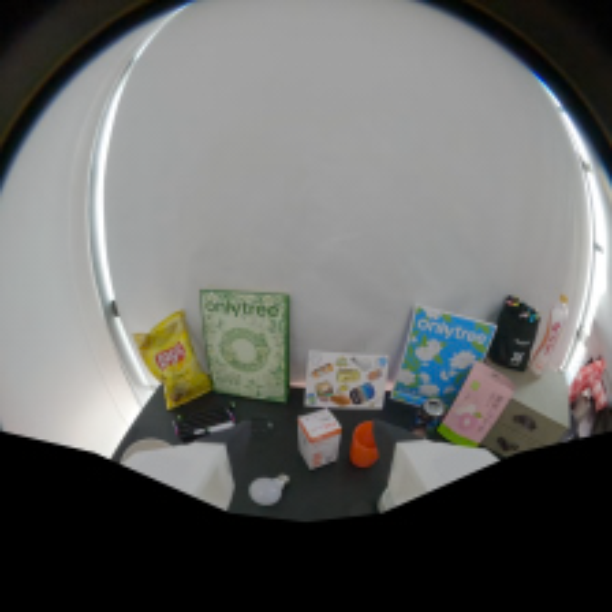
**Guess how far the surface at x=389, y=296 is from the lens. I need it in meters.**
0.501

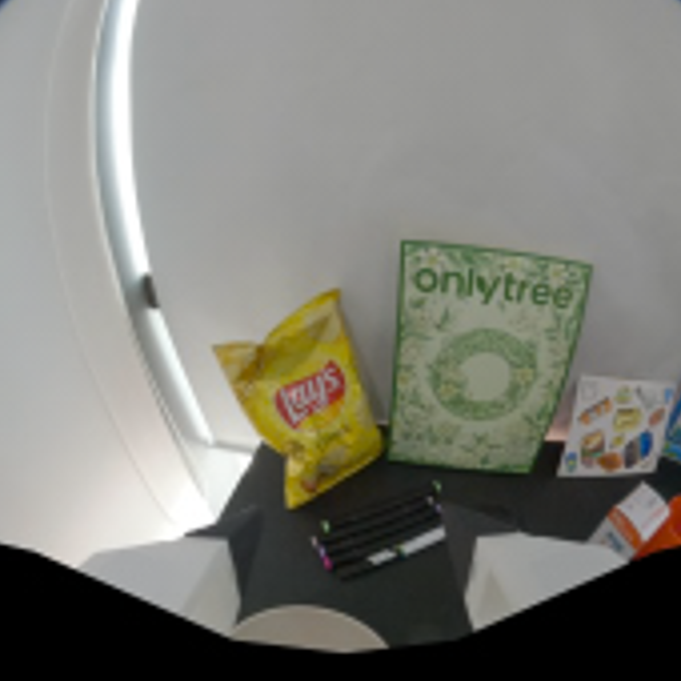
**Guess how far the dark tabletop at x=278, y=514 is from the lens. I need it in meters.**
0.388

